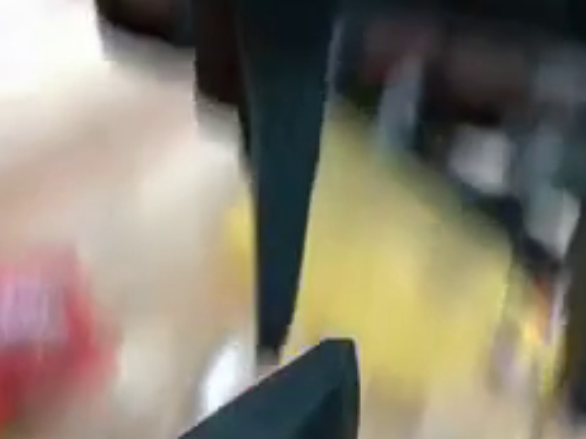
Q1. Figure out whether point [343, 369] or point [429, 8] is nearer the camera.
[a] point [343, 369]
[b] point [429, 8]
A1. [a] point [343, 369]

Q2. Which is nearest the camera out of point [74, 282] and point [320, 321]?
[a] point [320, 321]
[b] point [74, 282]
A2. [b] point [74, 282]

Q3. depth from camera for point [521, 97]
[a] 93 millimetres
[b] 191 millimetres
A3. [b] 191 millimetres

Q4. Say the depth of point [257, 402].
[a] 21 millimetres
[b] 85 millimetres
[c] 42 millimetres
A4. [b] 85 millimetres

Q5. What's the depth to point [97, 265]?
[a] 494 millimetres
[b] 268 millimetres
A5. [a] 494 millimetres

